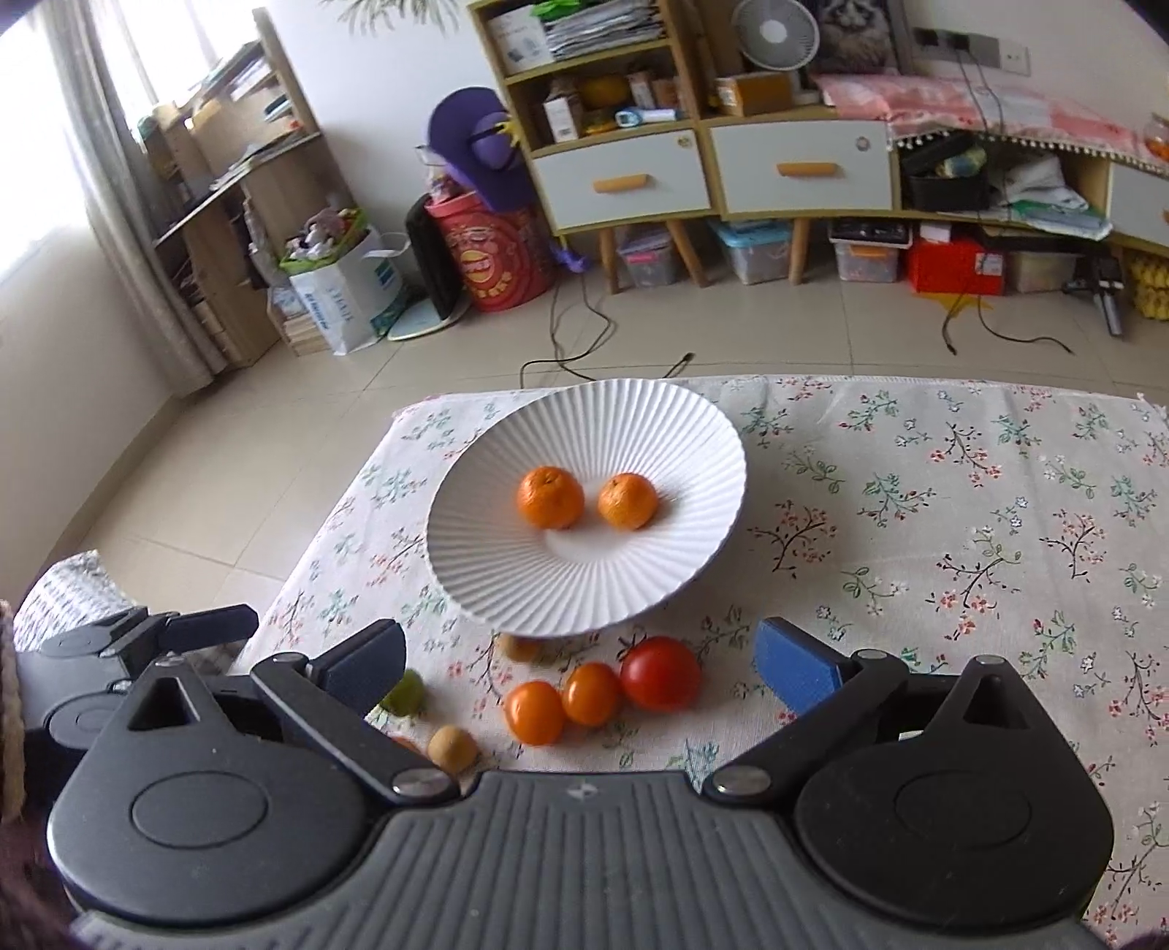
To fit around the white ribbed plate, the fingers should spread 20.1 centimeters.
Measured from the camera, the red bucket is 127.1 centimeters away.
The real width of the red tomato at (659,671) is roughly 3.9 centimeters.
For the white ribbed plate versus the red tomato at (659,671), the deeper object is the white ribbed plate.
